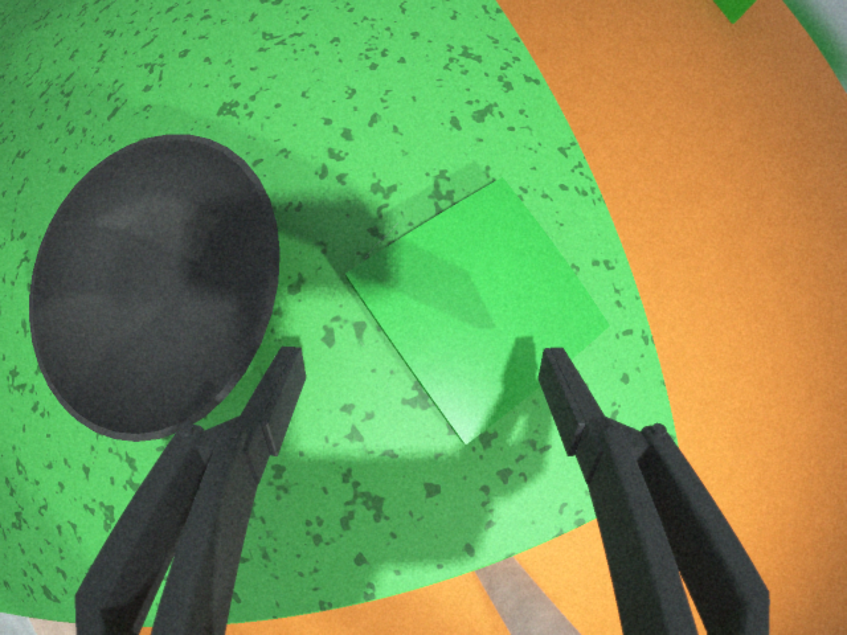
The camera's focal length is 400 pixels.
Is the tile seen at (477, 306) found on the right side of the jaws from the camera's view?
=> Yes.
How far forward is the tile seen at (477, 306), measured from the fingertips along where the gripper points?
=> Close to 2.9 cm.
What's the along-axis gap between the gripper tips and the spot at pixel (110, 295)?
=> Estimated 2.0 cm.
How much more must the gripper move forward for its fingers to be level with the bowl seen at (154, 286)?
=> 2.5 cm ahead.
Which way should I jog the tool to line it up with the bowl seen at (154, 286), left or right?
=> Left.
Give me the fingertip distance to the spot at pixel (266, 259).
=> 7.2 cm, roughly.
